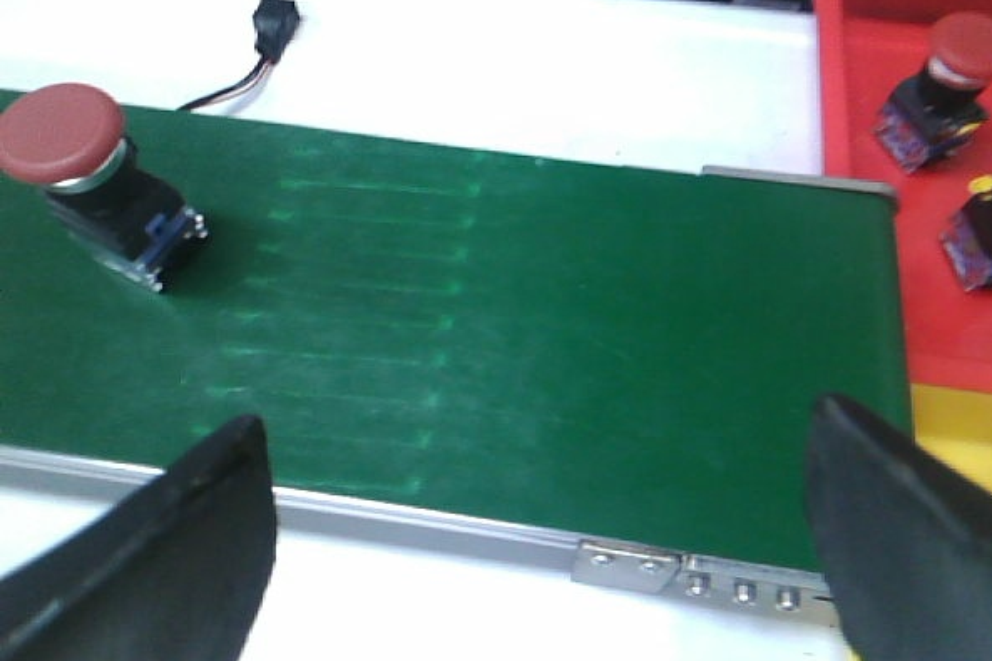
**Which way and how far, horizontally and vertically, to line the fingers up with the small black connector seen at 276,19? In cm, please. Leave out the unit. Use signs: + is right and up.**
-14.2, 2.8

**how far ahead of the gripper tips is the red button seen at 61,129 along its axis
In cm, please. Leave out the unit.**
15.0

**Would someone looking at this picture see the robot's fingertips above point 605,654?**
yes

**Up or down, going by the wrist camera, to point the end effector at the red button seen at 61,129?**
up

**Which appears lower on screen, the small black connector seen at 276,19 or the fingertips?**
the fingertips

